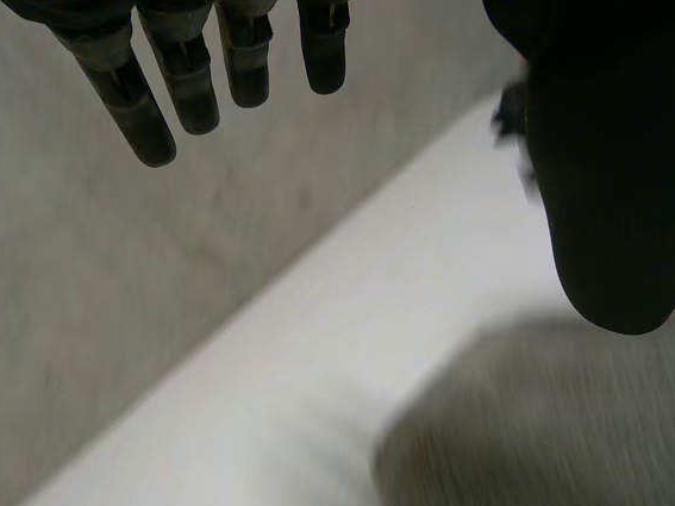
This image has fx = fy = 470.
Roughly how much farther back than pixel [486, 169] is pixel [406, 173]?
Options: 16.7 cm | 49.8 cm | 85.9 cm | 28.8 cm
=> 16.7 cm
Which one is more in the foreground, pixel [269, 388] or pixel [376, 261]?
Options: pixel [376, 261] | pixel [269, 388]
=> pixel [269, 388]
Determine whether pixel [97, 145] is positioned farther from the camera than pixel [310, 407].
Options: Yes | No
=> Yes
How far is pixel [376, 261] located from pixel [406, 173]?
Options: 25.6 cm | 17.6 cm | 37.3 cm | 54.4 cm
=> 25.6 cm
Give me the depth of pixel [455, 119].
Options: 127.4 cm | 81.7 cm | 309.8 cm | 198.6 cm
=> 81.7 cm
